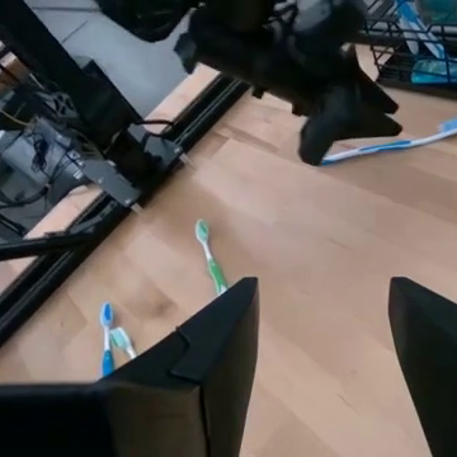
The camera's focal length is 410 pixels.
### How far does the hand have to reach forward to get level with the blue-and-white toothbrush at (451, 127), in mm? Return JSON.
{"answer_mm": 392}

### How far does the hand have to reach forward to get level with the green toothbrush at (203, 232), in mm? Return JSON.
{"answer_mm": 399}

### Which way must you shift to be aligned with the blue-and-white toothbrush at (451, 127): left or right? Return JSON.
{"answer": "right"}

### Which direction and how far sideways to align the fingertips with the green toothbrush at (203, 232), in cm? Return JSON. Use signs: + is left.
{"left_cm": 12.2}

